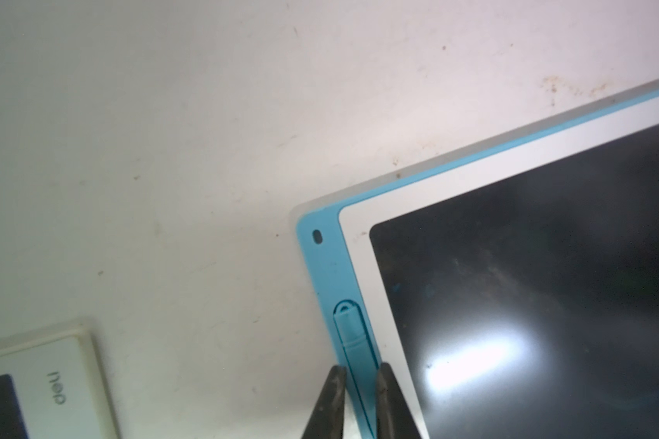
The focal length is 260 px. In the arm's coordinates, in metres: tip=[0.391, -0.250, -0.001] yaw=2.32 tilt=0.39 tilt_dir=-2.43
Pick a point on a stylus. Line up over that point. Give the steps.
Stylus: at (350, 326)
Where the gripper would land: (361, 377)
Error right in the picture ~ -0.004 m
Error up in the picture ~ 0.023 m
Picture right, in the arm's axes = (cos(yaw), sin(yaw)) = (cos(2.32), sin(2.32)) = (-0.681, 0.732)
Picture up, in the arm's axes = (-sin(yaw), cos(yaw)) = (-0.732, -0.681)
Move = error right * picture right + error up * picture up = -0.004 * (-0.681, 0.732) + 0.023 * (-0.732, -0.681) = (-0.014, -0.019) m
New position = tip + move = (0.391, -0.250) + (-0.014, -0.019) = (0.377, -0.269) m
Distance to move = sqrt((-0.014)**2 + (-0.019)**2) = 0.024 m
Lined up to begin with (within 0.02 m)? 0.024 >= 0.02, so no
